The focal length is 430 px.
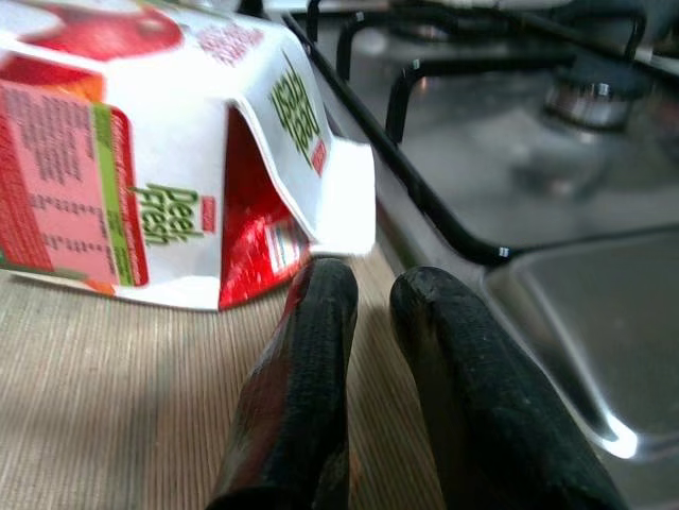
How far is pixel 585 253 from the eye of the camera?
0.116m

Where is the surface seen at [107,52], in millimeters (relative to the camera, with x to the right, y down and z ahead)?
(-51, -43, 93)

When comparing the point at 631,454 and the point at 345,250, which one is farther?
the point at 345,250

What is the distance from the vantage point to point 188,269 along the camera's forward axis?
10.9 cm

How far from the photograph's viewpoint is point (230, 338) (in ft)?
0.372

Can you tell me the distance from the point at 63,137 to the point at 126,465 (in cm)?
7.0

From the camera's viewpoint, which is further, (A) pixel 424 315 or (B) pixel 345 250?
(B) pixel 345 250

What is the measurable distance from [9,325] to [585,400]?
0.138m

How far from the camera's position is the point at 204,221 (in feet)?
0.338

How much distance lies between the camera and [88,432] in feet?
0.304

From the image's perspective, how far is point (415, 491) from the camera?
82 mm

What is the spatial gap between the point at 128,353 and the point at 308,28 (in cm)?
30.6

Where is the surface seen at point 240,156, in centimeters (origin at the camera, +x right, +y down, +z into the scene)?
(-2.3, -2.2, 10.0)

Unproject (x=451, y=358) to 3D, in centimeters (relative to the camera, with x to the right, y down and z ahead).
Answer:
(1.7, 1.7, 6.5)

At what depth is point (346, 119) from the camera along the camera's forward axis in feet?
0.672

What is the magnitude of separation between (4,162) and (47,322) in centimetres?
4.2

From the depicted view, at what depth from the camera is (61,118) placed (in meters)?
0.090

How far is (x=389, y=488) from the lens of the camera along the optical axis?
83mm
